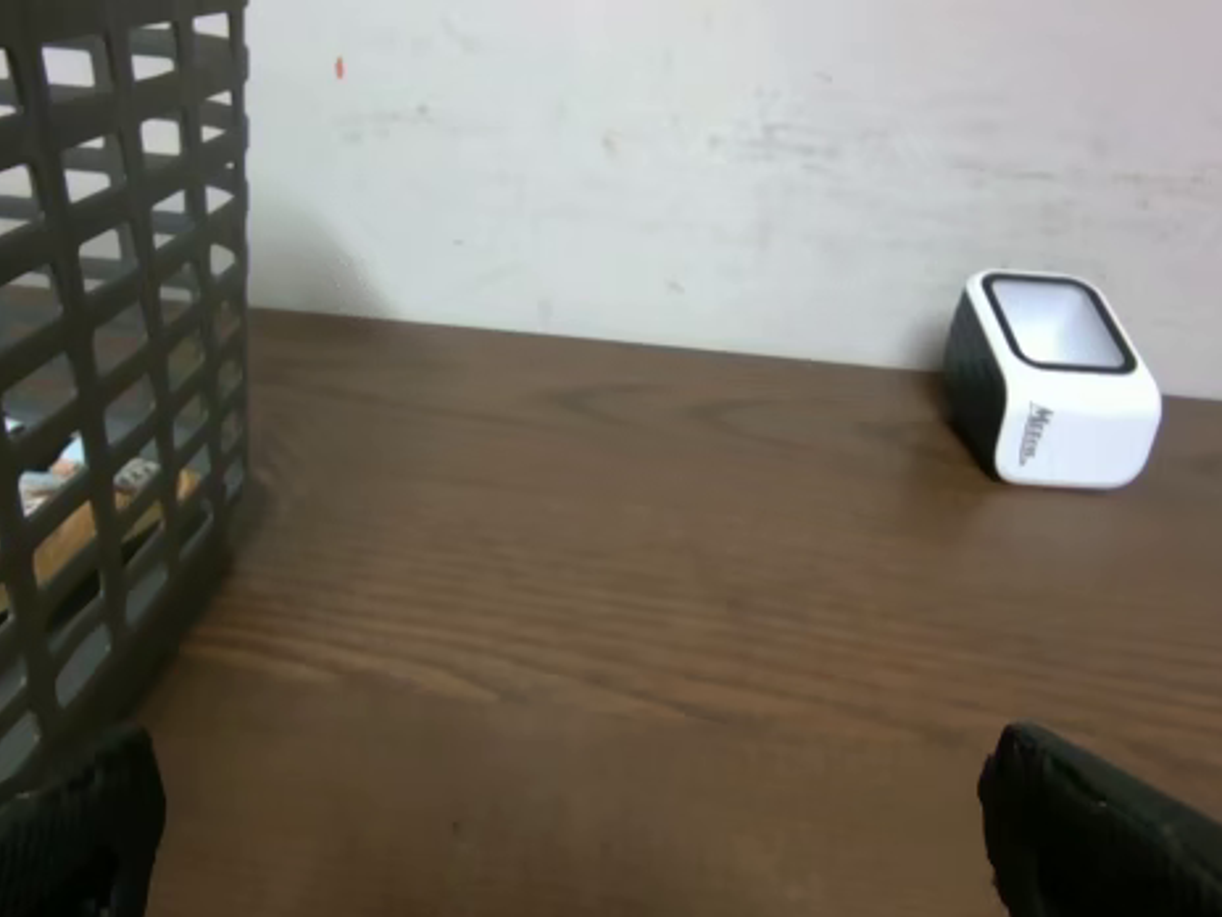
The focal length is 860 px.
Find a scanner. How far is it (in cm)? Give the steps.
Position in the image: (1054, 388)
Opposite edges: (938, 380), (1154, 380)
Size in the image = 1154 - 938 = 216 px
Physical size: about 12.2 cm
Depth = focal length * physical size / size in the image = 860 * 12.2 / 216 = 48.6 cm
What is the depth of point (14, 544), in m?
0.21
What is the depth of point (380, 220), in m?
0.58
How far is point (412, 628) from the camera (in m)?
0.35
